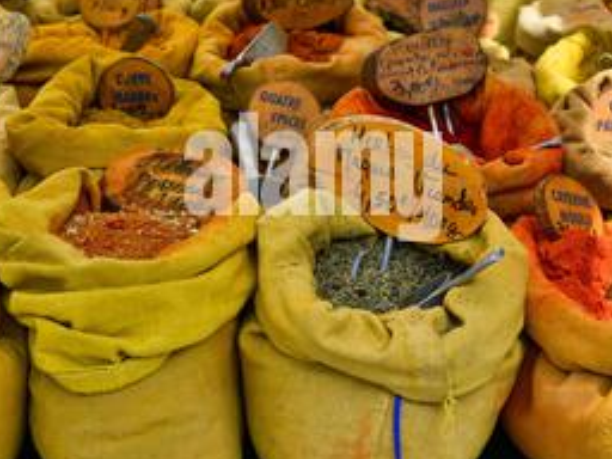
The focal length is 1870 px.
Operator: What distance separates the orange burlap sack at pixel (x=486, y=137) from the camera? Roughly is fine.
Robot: 203 cm.
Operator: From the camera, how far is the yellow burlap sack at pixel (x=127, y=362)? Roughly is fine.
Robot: 165 cm.
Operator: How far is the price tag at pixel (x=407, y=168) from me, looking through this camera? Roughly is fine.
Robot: 178 cm.
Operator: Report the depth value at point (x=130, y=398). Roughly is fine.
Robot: 167 cm.
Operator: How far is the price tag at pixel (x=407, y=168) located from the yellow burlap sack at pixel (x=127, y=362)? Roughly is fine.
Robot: 33 cm.
